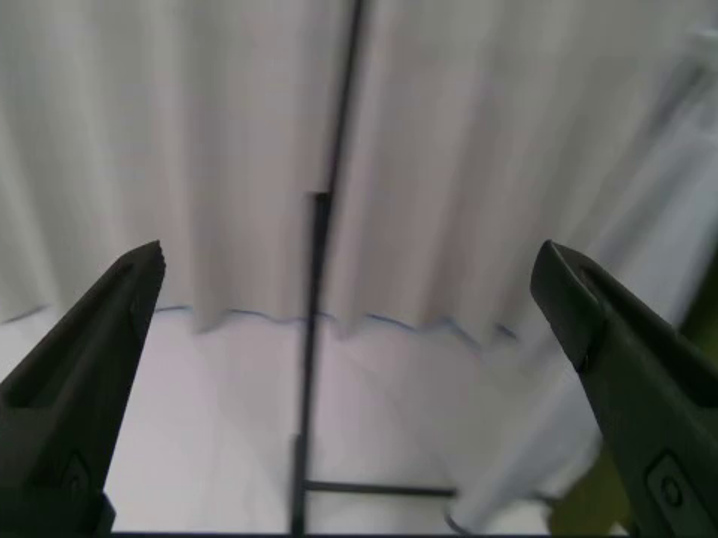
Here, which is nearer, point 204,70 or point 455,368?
point 204,70

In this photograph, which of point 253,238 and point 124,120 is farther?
point 253,238

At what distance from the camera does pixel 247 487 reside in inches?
39.36

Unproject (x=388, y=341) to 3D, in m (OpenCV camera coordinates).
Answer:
(0.079, 0.212, 1.419)

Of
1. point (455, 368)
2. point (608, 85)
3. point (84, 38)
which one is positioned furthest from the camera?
point (455, 368)

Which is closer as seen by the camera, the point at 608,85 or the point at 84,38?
the point at 84,38

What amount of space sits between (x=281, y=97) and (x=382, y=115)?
231 millimetres

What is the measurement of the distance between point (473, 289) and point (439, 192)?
361mm

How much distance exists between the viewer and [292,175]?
47.06 inches

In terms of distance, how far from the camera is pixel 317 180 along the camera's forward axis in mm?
1191

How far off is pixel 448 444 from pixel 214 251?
0.771 meters

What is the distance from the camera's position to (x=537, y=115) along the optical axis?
3.800ft

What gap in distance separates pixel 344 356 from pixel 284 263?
30.7cm

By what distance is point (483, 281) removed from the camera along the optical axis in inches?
56.22

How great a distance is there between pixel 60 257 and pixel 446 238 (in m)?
1.040

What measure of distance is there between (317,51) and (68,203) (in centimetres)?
73.3

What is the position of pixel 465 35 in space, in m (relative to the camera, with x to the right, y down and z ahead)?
(0.218, -0.486, 1.027)

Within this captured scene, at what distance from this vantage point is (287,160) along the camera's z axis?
117.1cm

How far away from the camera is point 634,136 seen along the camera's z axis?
1.212 metres

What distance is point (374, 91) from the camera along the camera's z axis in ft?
3.526

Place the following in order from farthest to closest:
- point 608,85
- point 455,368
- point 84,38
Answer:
point 455,368, point 608,85, point 84,38

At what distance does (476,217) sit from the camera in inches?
52.58

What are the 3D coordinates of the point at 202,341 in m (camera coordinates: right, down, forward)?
(-0.438, 0.204, 1.310)
